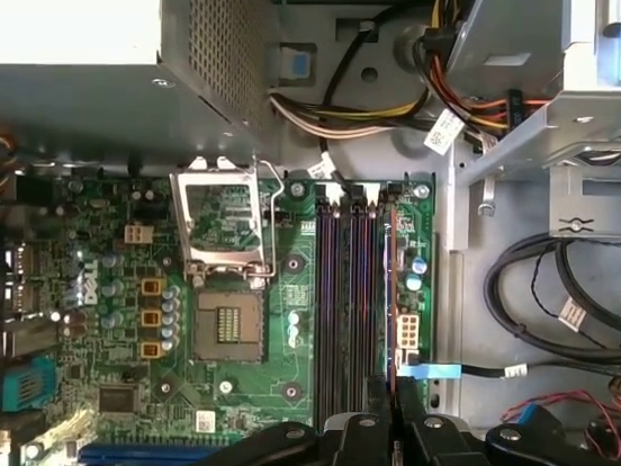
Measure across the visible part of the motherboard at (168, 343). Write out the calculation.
Actual size: about 22.8 cm
Endpoints: (14, 343), (431, 343)
Size in pixels = 431 - 14 = 417 px
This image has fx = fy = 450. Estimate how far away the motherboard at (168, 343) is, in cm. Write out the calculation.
Distance = focal length * actual size / size in pixels = 450 * 22.8 / 417 = 24.6 cm
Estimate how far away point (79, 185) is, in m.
0.261
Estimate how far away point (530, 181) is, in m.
0.267
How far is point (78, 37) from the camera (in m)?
0.117
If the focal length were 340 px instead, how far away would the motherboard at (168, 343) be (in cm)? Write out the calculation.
Distance = focal length * actual size / size in pixels = 340 * 22.8 / 417 = 18.6 cm
